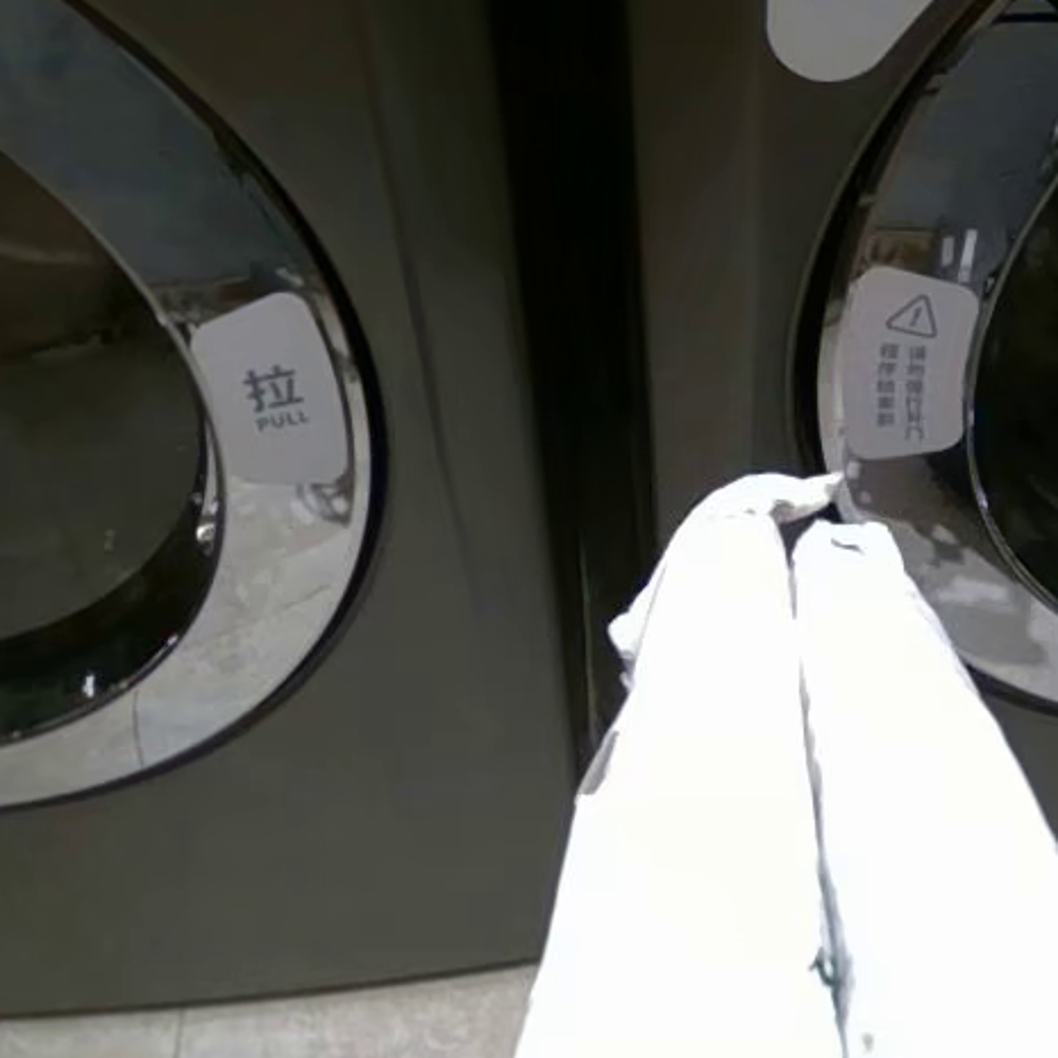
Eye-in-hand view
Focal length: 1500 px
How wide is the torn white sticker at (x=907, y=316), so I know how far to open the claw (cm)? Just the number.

5.5

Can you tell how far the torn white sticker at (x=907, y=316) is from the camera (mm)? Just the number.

609

